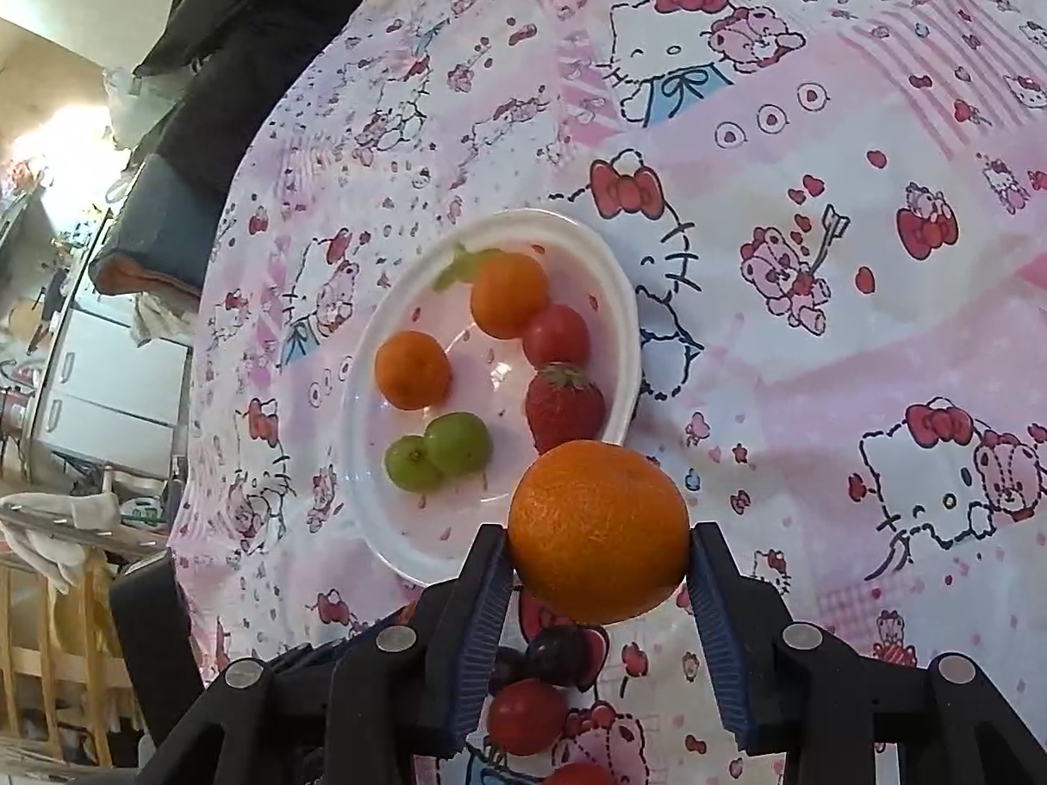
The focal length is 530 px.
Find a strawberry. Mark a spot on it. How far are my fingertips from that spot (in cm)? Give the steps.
Where the fingertips would meet: at (603, 550), depth ≈ 12.9 cm
Strawberry: at (565, 408), depth ≈ 21.8 cm
Ahead = object depth − fingertip depth = 21.8 − 12.9 = 8.9 cm
Right of the fingertips ≈ -1.5 cm
Down from the fingertips ≈ -3.5 cm
Total distance = √(ahead² + right² + down²) = √(8.9² + (-1.5)² + (-3.5)²) = 9.7 cm
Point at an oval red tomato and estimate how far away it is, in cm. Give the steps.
Position in the image: (556, 338)
Edges: (523, 337), (589, 333)
Size in pixels = √((589 − 523)² + (337 − 333)²) = 66 px
Real size ≈ 3.0 cm
Distance from the camera = focal length × real size ÷ size in pixels = 530 × 3.0 ÷ 66 = 24.1 cm
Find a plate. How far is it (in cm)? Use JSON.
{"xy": [421, 536], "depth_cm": 25.9}
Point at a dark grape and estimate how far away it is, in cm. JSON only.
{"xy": [556, 657], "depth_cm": 19.8}
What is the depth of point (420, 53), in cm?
43.8
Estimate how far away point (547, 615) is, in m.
0.221
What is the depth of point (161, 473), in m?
1.851
